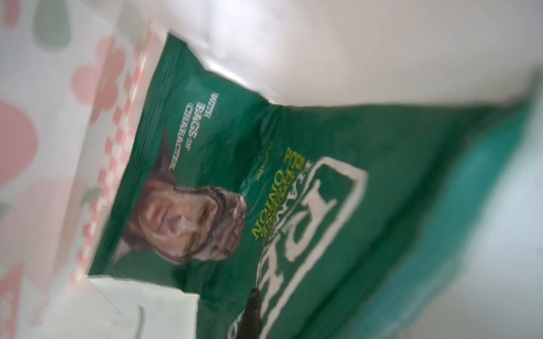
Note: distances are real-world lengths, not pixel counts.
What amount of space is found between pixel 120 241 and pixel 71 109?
0.348 feet

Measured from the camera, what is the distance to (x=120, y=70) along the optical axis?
0.121 m

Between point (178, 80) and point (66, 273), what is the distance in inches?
6.56

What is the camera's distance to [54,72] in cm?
8.9

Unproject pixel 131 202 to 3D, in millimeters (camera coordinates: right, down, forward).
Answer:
(-113, 25, 155)

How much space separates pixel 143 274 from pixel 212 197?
96 millimetres

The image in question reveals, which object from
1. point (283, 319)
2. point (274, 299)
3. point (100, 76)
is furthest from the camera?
point (100, 76)

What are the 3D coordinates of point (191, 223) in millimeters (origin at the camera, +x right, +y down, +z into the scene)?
(-70, 45, 167)

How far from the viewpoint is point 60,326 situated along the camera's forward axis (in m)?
0.126

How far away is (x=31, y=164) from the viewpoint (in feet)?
0.316

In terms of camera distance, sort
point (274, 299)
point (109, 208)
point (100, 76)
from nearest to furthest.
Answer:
point (274, 299) < point (100, 76) < point (109, 208)

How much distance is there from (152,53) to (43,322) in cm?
18.7

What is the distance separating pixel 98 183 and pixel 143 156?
0.037 m

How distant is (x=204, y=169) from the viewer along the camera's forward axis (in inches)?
6.26

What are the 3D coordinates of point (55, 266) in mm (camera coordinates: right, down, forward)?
(-158, 66, 134)

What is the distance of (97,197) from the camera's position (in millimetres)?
148

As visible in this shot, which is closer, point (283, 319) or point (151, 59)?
point (283, 319)

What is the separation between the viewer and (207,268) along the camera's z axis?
0.185m

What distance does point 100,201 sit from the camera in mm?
151

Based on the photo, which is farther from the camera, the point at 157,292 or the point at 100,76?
the point at 157,292

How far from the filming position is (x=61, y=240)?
132 millimetres
